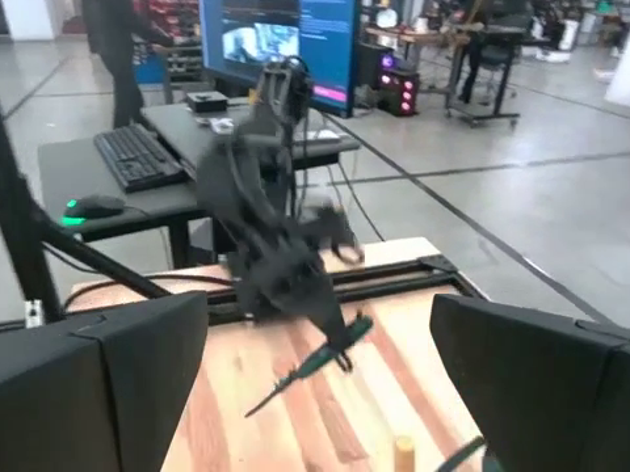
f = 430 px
<question>how far is the surface at 596,315 from the surface at 490,123 in real life
Answer in feet. A rough figure will do. Answer in a sentence.</question>
<answer>The distance separating the surface at 490,123 and the surface at 596,315 is roughly 10 ft.</answer>
<question>how far is the surface at 467,190 from the surface at 431,390 in real life
Answer in feet. A rough figure will do. Answer in a sentence.</question>
<answer>The distance separating the surface at 431,390 and the surface at 467,190 is roughly 9 ft.</answer>
<question>how far is the surface at 370,68 from the surface at 177,181 in real life
Answer in feet. A rough figure will do. Answer in a sentence.</question>
<answer>The distance separating the surface at 177,181 and the surface at 370,68 is roughly 15 ft.</answer>
<question>Is the distance from the camera to the surface at 467,190 greater than the distance to the surface at 431,390? Reply YES or NO.</question>
<answer>YES</answer>
<question>The surface at 490,123 or the surface at 596,315, which one's closer? Answer in a sentence.</question>
<answer>The surface at 596,315 and the surface at 490,123 differ in depth, and the closer of them is the surface at 596,315.</answer>
<question>Can you see whether the surface at 370,68 or the surface at 397,203 is farther from the camera? Answer in a sentence.</question>
<answer>Of the pair the surface at 370,68 and the surface at 397,203, the one farther out is the surface at 370,68.</answer>
